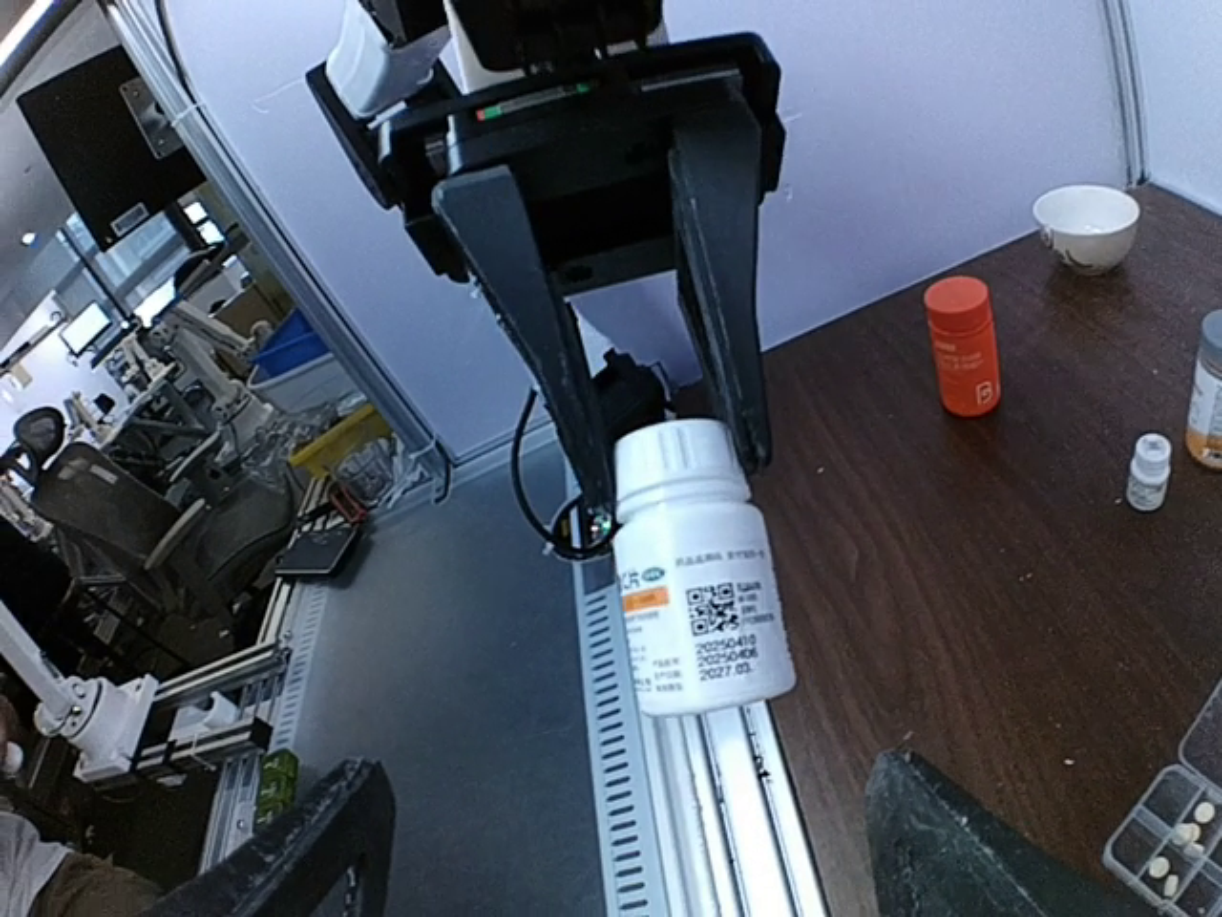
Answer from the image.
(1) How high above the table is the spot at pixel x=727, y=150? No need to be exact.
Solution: Its height is 35 cm.
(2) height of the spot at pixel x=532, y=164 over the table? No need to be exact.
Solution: Its height is 36 cm.
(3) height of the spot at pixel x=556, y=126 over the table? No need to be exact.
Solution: Its height is 37 cm.
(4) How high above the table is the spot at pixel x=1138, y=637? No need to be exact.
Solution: It's 0 cm up.
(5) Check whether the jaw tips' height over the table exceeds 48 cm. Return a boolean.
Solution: false
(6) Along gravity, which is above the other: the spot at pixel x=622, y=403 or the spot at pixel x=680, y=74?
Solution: It's the spot at pixel x=680, y=74.
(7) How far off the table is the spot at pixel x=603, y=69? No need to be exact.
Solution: Its height is 37 cm.
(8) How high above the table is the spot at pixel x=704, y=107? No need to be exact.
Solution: Its height is 36 cm.
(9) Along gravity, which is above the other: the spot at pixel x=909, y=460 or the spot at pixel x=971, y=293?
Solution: The spot at pixel x=971, y=293 is higher.
